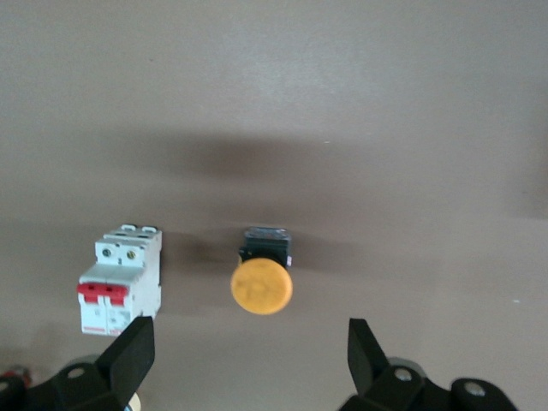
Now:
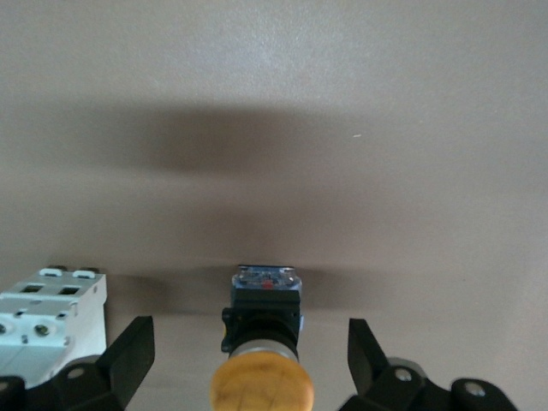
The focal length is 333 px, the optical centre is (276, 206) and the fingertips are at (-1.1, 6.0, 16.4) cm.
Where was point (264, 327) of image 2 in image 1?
[264, 254]
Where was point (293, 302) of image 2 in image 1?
[284, 246]
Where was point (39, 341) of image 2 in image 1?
[128, 262]
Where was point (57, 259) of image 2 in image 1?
[132, 220]
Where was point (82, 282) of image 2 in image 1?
[149, 233]
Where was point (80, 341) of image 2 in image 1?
[149, 268]
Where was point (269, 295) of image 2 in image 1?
[268, 242]
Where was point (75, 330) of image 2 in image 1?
[148, 259]
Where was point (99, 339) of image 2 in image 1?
[156, 273]
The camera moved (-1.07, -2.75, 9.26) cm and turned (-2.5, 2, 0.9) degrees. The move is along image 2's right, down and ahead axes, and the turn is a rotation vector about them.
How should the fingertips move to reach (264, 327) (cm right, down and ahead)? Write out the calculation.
In image 1: (264, 254)
Lens distortion: small
With the camera's turn undone = (264, 254) rotated by (2.5, -2, -0.9) degrees = (253, 240)
Shift in y = 240 - 327 = -87 px
Pixels from centre = 240 - 206 = 34 px
Depth = (focal length * move down - pixels from centre * move ahead) / shift = (333 * (-2.75) - 34 * 9.26) / (-87) = (-915.75 - 314.84) / (-87) = -1230.59 / (-87) = 14.1 cm
Right of the camera = (x - centre x) * depth / focal length = (264 - 276) * 14.1 / 333 = -0.5 cm
Down from the camera = (y - centre y) * depth / focal length = (327 - 206) * 14.1 / 333 = 5.1 cm
Offset = (right, down, depth) - fingertips = (-0.5, 5.1, 14.1) - (-1.1, 6.0, 16.4) = (0.6, -0.9, -2.3) cm
Is that point where the fingertips would close? maybe
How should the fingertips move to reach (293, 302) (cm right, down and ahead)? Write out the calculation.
In image 1: (284, 246)
Lens distortion: small
With the camera's turn undone = (284, 246) rotated by (2.5, -2, -0.9) degrees = (273, 231)
Shift in y = 231 - 302 = -71 px
Pixels from centre = 231 - 206 = 25 px
Depth = (focal length * move down - pixels from centre * move ahead) / shift = (333 * (-2.75) - 25 * 9.26) / (-71) = (-915.75 - 231.5) / (-71) = -1147.25 / (-71) = 16.2 cm
Right of the camera = (x - centre x) * depth / focal length = (293 - 276) * 16.2 / 333 = 0.8 cm
Down from the camera = (y - centre y) * depth / focal length = (302 - 206) * 16.2 / 333 = 4.7 cm
Offset = (right, down, depth) - fingertips = (0.8, 4.7, 16.2) - (-1.1, 6.0, 16.4) = (1.9, -1.3, -0.2) cm
Is that point where the fingertips would close? maybe
